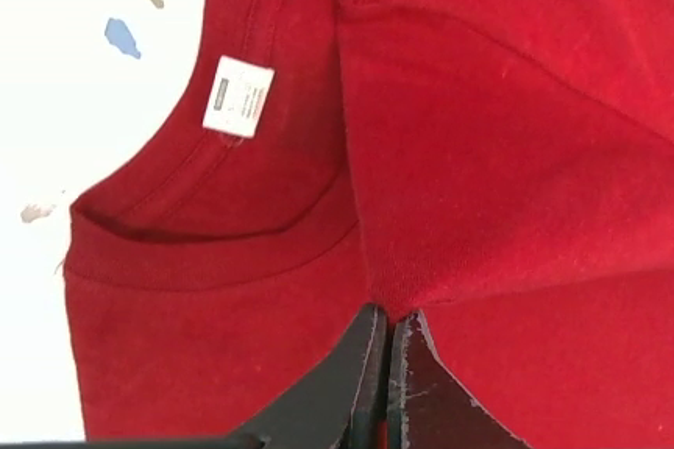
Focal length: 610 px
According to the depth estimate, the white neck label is 9 inches from the camera.
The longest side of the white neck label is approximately 1 inch.
